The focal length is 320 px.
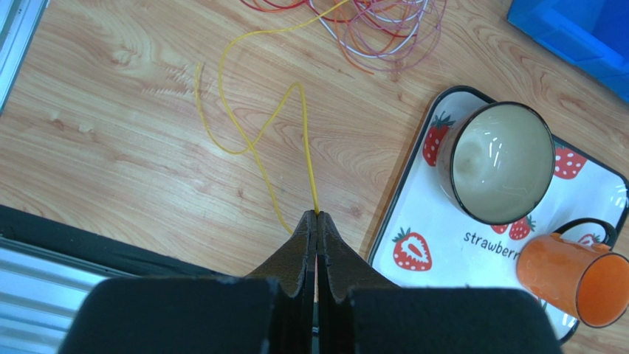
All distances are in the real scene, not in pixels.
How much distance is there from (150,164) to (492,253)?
0.425 metres

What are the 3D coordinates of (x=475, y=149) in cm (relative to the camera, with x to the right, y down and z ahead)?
(18.6, -3.6, 37.8)

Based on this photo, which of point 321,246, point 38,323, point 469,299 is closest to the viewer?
point 469,299

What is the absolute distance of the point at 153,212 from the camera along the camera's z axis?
318 mm

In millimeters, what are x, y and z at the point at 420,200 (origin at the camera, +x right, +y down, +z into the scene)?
(121, 25, 383)

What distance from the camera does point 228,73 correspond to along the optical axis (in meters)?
0.318

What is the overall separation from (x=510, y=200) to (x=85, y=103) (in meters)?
0.446

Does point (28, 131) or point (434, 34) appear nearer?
point (28, 131)

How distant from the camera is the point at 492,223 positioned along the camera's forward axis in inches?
13.14

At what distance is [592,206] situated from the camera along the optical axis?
44.8cm

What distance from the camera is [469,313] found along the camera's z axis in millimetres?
31

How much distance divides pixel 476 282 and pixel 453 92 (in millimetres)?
249

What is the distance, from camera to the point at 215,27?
309mm

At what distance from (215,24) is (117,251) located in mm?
244

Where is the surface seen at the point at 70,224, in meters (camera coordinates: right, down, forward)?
(-0.238, 0.043, 0.301)

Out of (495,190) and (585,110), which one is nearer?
(495,190)

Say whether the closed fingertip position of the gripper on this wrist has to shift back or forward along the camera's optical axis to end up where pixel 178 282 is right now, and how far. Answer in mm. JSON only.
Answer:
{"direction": "back", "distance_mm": 117}

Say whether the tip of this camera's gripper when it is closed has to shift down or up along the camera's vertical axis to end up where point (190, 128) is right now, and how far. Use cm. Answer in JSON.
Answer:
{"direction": "up", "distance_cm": 6.9}

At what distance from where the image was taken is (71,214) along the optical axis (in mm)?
300

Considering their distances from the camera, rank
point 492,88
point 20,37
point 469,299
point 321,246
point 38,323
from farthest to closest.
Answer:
1. point 492,88
2. point 38,323
3. point 20,37
4. point 321,246
5. point 469,299

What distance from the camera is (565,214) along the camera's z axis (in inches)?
17.35

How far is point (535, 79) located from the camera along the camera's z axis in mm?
406

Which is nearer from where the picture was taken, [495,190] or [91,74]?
[91,74]

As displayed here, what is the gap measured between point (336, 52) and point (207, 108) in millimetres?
148

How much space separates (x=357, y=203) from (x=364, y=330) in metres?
0.339

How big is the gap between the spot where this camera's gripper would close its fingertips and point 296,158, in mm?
202

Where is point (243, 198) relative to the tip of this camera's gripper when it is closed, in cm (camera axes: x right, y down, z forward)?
(-7.9, 0.1, 18.8)
